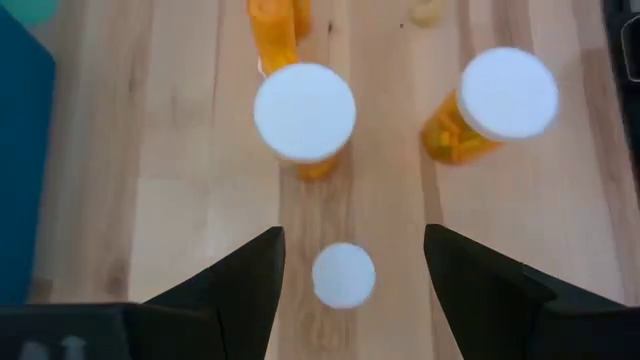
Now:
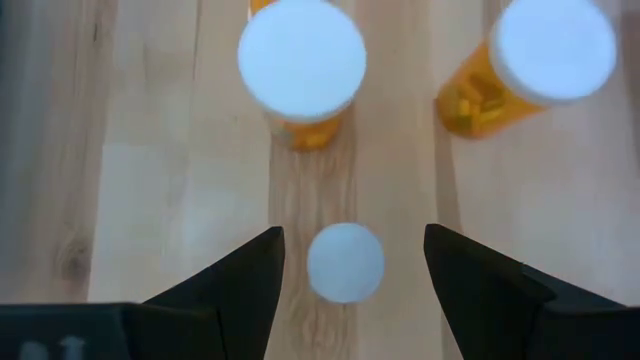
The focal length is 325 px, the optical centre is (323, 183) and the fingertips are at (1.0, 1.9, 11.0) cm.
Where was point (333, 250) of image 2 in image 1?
[333, 264]
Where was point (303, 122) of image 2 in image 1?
[306, 162]
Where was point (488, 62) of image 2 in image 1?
[456, 106]
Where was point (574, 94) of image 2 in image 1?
[525, 132]
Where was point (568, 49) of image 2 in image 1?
[519, 96]
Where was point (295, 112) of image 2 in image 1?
[300, 155]
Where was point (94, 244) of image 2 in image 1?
[132, 262]
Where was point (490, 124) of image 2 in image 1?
[468, 152]
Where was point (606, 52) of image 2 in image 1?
[550, 98]
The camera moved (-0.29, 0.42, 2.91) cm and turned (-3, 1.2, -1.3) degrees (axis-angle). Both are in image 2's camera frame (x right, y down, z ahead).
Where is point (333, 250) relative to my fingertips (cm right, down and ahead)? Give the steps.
In image 1: (333, 264)
Lens distortion: small
Corrected for the turn = (333, 264) rotated by (3, -1.2, 1.3) degrees = (324, 246)
Parallax in x = 324 − 333 = -9 px, too small to triangulate
Depth by eye ≈ 12.6 cm
Right of the camera = (x − centre x) × depth ÷ focal length = (333 − 323) × 12.6 ÷ 325 = 0.4 cm
Down from the camera = (y − centre y) × depth ÷ focal length = (250 − 183) × 12.6 ÷ 325 = 2.6 cm
From the fingertips = (right, down, depth) − fingertips = (0.4, 2.6, 12.6) − (1.0, 1.9, 11.0) = (-0.6, 0.7, 1.6) cm
If I closed now, would that point be between the fingertips? maybe
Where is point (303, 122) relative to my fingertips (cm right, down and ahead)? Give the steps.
In image 1: (306, 162)
Lens distortion: small
Corrected for the turn = (306, 162) rotated by (3, -1.2, 1.3) degrees = (300, 144)
Parallax in y = 144 − 122 = 22 px
Pixels from centre = 144 − 183 = -39 px
Depth = (focal length × move down − pixels from centre × move ahead) ÷ parallax = (325 × 0.42 − (-39) × 2.91) ÷ 22 = (136.5 − (-113.49)) ÷ 22 = 249.99 ÷ 22 = 11.4 cm
Right of the camera = (x − centre x) × depth ÷ focal length = (303 − 323) × 11.4 ÷ 325 = -0.7 cm
Down from the camera = (y − centre y) × depth ÷ focal length = (122 − 183) × 11.4 ÷ 325 = -2.1 cm
From the fingertips = (right, down, depth) − fingertips = (-0.7, -2.1, 11.4) − (1.0, 1.9, 11.0) = (-1.7, -4.0, 0.4) cm
If I closed now, would that point be between the fingertips? no
